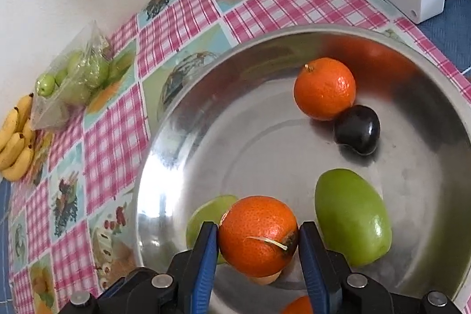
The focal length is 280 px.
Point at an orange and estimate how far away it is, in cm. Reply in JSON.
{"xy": [325, 86], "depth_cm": 15.6}
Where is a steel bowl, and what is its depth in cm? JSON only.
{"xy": [235, 133], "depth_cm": 21.6}
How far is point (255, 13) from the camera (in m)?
0.255
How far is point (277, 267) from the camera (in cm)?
11.6
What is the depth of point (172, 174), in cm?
21.7
